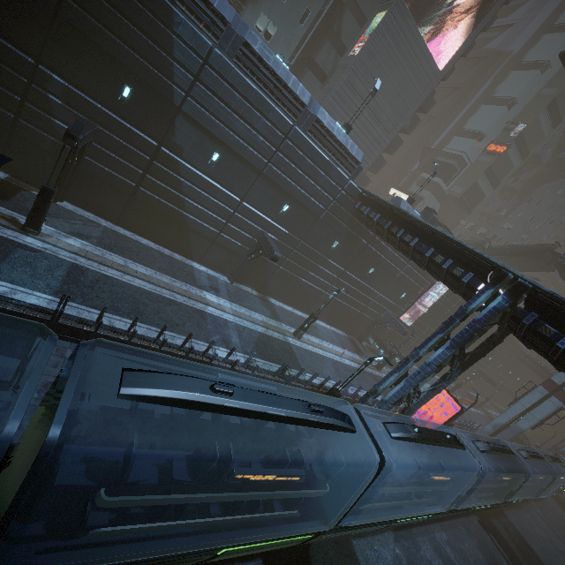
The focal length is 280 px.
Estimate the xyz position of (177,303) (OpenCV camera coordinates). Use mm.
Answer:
(-5989, 1188, 16172)

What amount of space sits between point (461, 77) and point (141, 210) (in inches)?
2591

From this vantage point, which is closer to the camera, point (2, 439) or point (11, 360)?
point (2, 439)

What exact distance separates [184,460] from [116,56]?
18.2m

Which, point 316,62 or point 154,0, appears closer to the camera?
point 154,0

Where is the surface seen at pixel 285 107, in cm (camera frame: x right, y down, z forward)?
(20, -1122, 1809)

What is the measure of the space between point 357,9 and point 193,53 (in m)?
23.1

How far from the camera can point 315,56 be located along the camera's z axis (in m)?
28.6

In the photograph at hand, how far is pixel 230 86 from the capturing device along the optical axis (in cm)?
1634

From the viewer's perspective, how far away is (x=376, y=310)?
1243 inches

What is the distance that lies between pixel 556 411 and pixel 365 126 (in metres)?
33.8

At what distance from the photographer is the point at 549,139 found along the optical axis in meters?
54.4

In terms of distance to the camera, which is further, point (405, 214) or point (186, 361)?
point (405, 214)

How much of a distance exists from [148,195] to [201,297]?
24.1ft

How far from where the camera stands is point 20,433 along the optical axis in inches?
290

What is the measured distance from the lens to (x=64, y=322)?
9797mm

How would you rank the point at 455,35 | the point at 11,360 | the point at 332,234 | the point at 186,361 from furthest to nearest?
the point at 455,35, the point at 332,234, the point at 186,361, the point at 11,360

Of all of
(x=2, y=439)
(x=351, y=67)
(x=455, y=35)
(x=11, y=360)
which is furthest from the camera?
(x=455, y=35)

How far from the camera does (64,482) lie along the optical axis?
4.57 m

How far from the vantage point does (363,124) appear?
3080 centimetres

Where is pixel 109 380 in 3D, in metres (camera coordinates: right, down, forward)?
(-6.13, 3.48, 9.98)

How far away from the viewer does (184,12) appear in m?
14.6

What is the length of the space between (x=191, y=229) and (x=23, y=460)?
1732 cm
